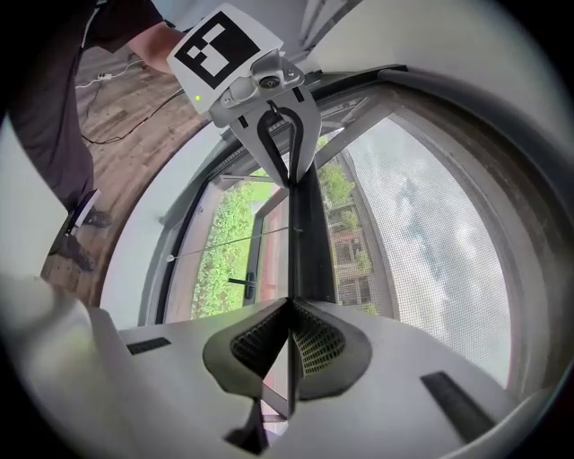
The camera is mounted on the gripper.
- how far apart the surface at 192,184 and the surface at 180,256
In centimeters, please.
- 41.2 cm
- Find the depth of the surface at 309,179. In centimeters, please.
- 14.9 cm
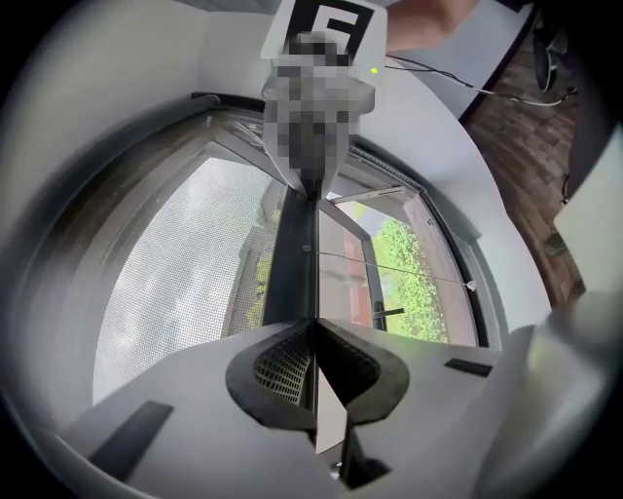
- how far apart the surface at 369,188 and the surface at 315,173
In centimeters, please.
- 49.5 cm
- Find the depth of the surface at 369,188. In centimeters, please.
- 54.2 cm
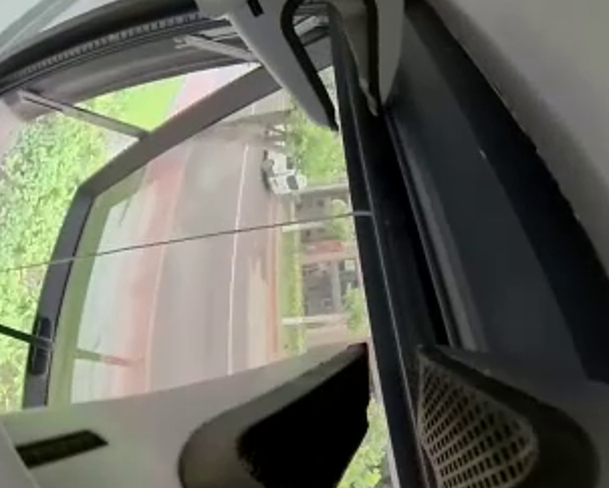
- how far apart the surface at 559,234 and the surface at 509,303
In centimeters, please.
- 5.1 cm
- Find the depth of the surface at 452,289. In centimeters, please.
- 13.9 cm
